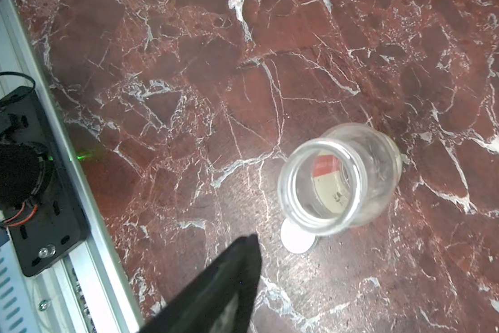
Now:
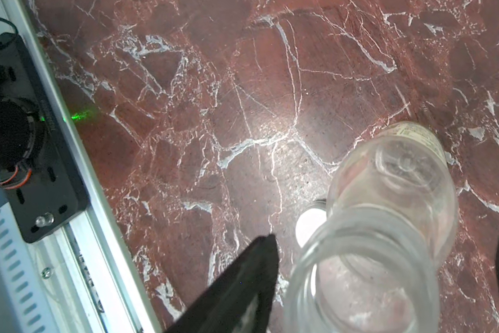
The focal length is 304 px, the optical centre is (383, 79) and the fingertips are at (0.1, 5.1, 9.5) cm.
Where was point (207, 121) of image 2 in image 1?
[202, 148]
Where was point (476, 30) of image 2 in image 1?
[419, 57]
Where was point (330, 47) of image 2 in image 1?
[307, 78]
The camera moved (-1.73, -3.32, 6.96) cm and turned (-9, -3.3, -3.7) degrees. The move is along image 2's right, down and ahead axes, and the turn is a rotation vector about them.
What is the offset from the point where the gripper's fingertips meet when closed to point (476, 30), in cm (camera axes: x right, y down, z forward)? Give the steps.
Match in image 1: (419, 57)
Lens distortion: small
Without the rotation = (419, 57) rotated by (9, 3.3, 3.7) degrees = (441, 11)
Disparity in x = 441 - 476 = -35 px
Pixels from centre = 441 - 383 = 58 px
Depth = (focal length · move right - pixels from centre · move ahead) / disparity = (304 · (-1.73) - 58 · 6.96) / (-35) = (-525.92 - 403.68) / (-35) = -929.6 / (-35) = 26.6 cm
Right of the camera ≈ 8.2 cm
Down from the camera ≈ -4.0 cm
Offset = (right, down, depth) - fingertips = (8.2, -4.0, 26.6) - (0.1, 5.1, 9.5) = (8.1, -9.1, 17.1) cm
Would the fingertips close on that exact spot? no
